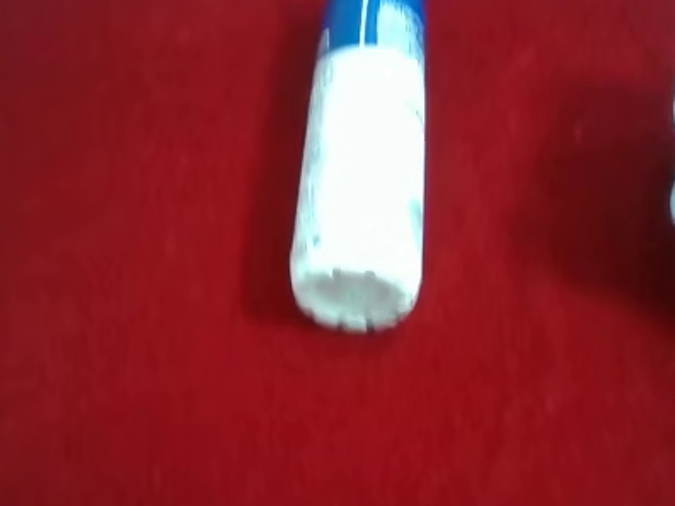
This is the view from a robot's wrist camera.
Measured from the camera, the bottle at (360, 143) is 40 cm away.
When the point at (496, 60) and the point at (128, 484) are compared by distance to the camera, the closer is the point at (128, 484).
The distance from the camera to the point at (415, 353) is 41 cm.
